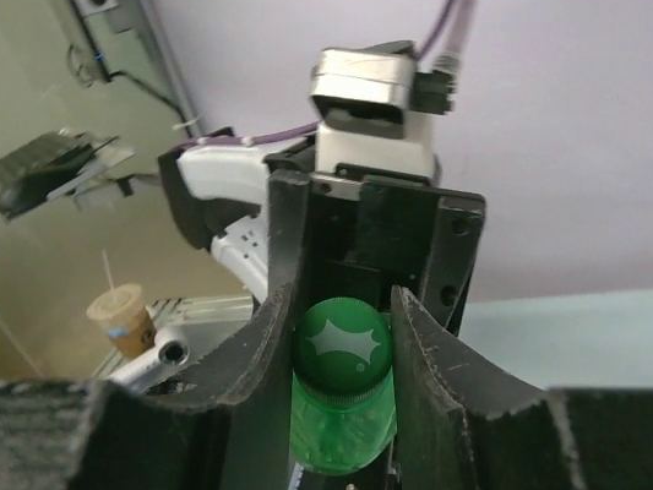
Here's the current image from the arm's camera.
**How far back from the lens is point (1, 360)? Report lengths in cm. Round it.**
About 165 cm.

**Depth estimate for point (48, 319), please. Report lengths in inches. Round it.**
About 58 in.

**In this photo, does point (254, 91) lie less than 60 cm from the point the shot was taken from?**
No.

